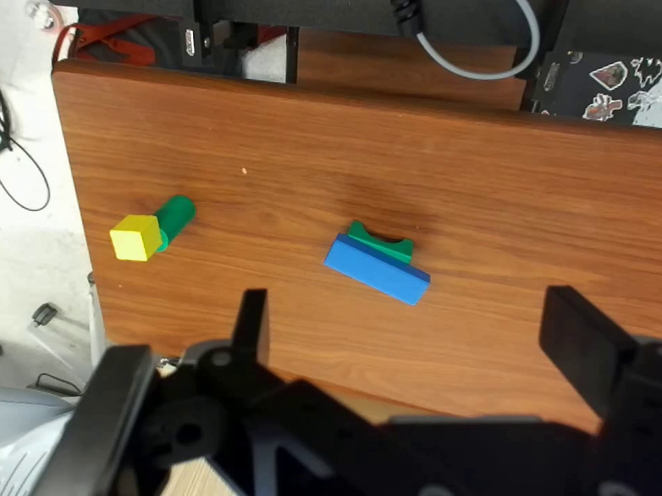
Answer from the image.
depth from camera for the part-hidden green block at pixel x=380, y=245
0.447 m
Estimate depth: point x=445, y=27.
0.374 m
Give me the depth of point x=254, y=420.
0.092 m
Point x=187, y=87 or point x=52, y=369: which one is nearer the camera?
Point x=187, y=87
